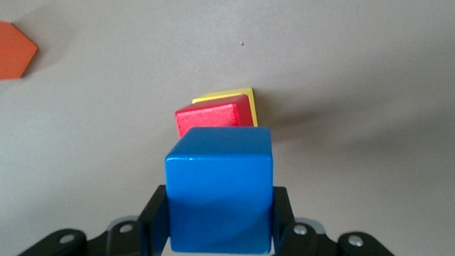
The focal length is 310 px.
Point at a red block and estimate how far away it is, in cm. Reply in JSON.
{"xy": [214, 118], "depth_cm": 21.5}
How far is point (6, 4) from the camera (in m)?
0.358
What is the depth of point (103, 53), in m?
0.343
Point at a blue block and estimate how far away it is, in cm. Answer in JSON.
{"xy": [219, 190], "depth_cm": 13.5}
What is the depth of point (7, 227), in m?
0.400
